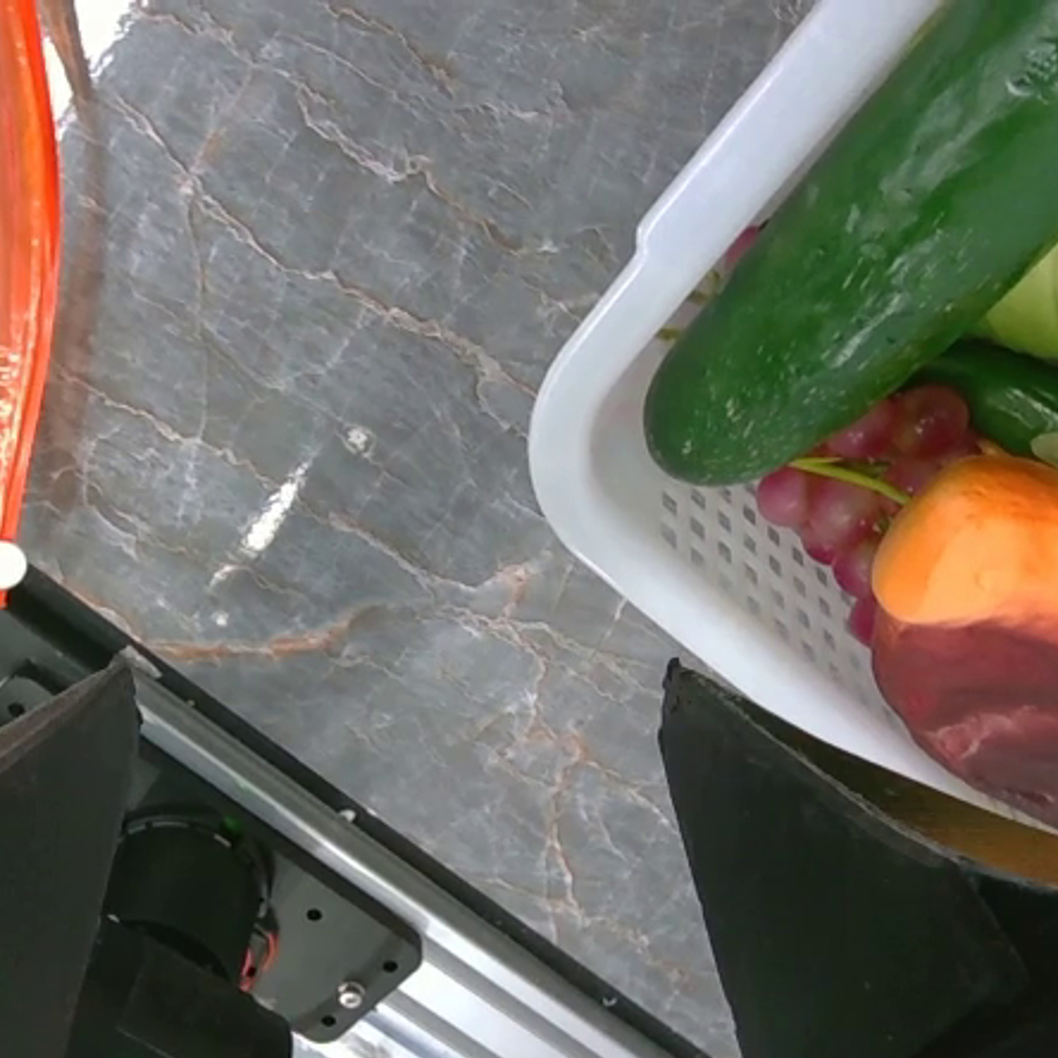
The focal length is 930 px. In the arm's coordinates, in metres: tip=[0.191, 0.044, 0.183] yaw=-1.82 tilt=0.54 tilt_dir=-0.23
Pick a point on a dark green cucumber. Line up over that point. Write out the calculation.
Dark green cucumber: pixel (1018, 101)
Going straight down, the gripper lands at: (403, 468)
Gap right in the image ≈ 0.105 m
Gap up in the image ≈ 0.093 m
Image right, in the arm's axes = (cos(yaw), sin(yaw)) = (cos(-1.82), sin(-1.82)) = (-0.247, -0.969)
Image up, in the arm's axes = (-sin(yaw), cos(yaw)) = (0.969, -0.247)
Move = gap right × image right + gap up × image up = 0.105 × (-0.247, -0.969) + 0.093 × (0.969, -0.247) = (0.064, -0.125) m
New position = tip + move = (0.191, 0.044) + (0.064, -0.125) = (0.255, -0.081) m
Length of the move = √(0.064² + (-0.125)²) = 0.140 m
Lined up to begin with (within 0.02 m)? 0.140 ≥ 0.02, so no
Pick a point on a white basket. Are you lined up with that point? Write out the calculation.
White basket: pixel (727, 582)
Going straight down, the gripper lands at: (403, 468)
Gap right in the image ≈ 0.083 m
Gap up in the image ≈ -0.011 m
Image right, in the arm's axes = (cos(yaw), sin(yaw)) = (cos(-1.82), sin(-1.82)) = (-0.247, -0.969)
Image up, in the arm's axes = (-sin(yaw), cos(yaw)) = (0.969, -0.247)
Move = gap right × image right + gap up × image up = 0.083 × (-0.247, -0.969) + (-0.011) × (0.969, -0.247) = (-0.031, -0.078) m
New position = tip + move = (0.191, 0.044) + (-0.031, -0.078) = (0.160, -0.034) m
Length of the move = √((-0.031)² + (-0.078)²) = 0.084 m
Lined up (within 0.02 m)? 0.084 ≥ 0.02, so no
